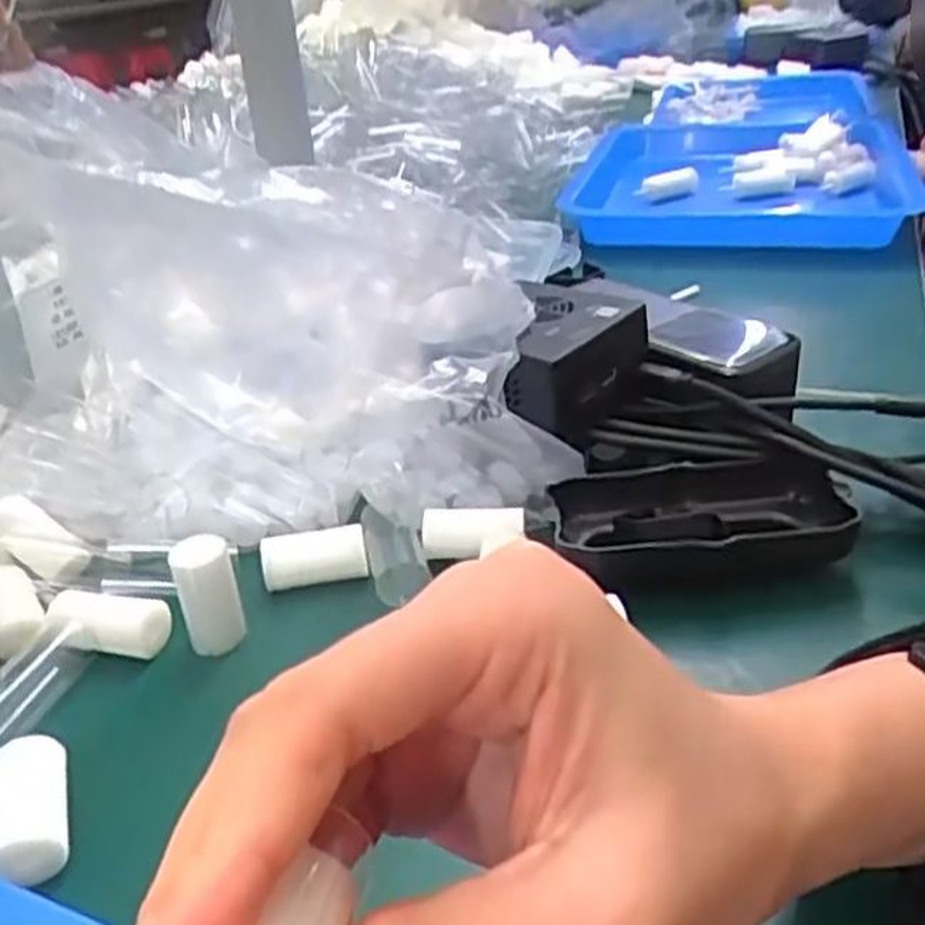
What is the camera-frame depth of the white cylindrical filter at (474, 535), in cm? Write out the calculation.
Edge pixels: (420, 533), (524, 532)
Actual span across the line of sight ≈ 4.1 cm
Apparent span = sqrt((524 - 420)^2 + (533 - 532)^2) = 104 px
Focal length ≈ 940 px
Distance = focal length * actual span / apparent span = 940 * 4.1 / 104 = 37.1 cm
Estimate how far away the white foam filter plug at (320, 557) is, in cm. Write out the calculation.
Edge pixels: (261, 566), (366, 550)
Actual span across the line of sight ≈ 4.2 cm
Apparent span = sqrt((366 - 261)^2 + (566 - 550)^2) = 106 px
Distance = focal length * actual span / apparent span = 940 * 4.2 / 106 = 37.2 cm
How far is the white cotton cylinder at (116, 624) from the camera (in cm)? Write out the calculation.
Edge pixels: (45, 617), (171, 632)
Actual span across the line of sight ≈ 4.6 cm
Apparent span = sqrt((171 - 45)^2 + (632 - 617)^2) = 127 px
Distance = focal length * actual span / apparent span = 940 * 4.6 / 127 = 34.0 cm
